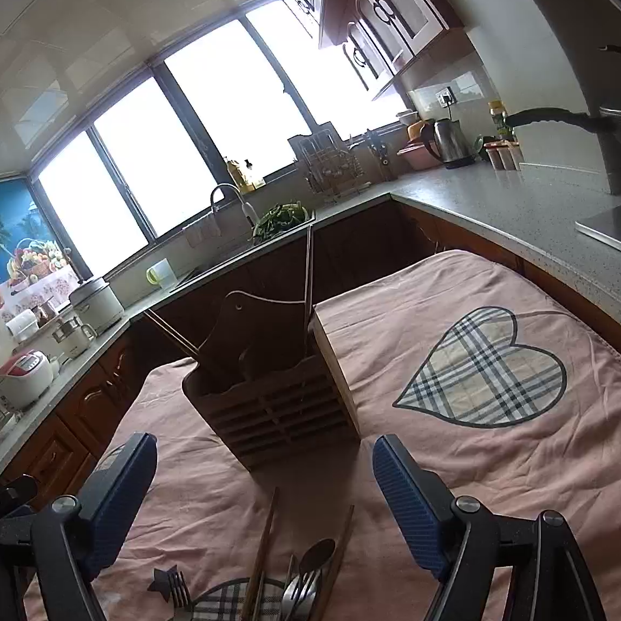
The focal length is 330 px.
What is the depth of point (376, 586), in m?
0.195
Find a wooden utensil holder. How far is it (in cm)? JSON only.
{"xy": [289, 404], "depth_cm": 33.0}
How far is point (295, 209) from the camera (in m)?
1.560
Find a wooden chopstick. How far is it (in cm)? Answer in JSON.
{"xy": [325, 590], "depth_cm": 21.0}
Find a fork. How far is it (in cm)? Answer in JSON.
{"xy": [181, 597], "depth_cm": 25.7}
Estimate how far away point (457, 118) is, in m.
1.120
